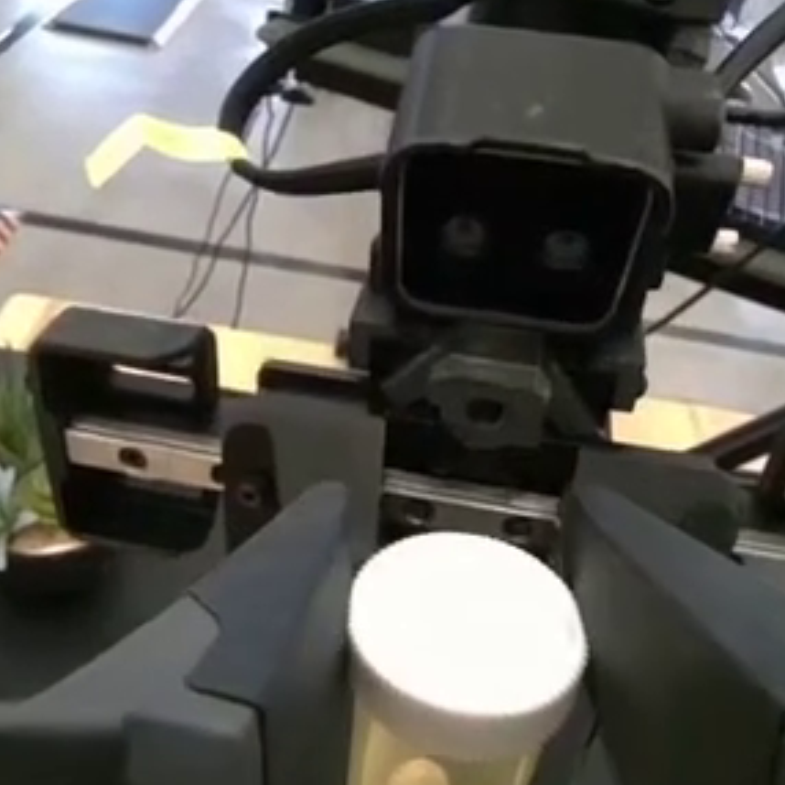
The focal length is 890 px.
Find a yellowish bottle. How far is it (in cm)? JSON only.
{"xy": [467, 646], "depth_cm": 9.1}
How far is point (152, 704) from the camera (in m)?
0.06
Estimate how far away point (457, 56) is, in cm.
15.8
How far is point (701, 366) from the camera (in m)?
2.46
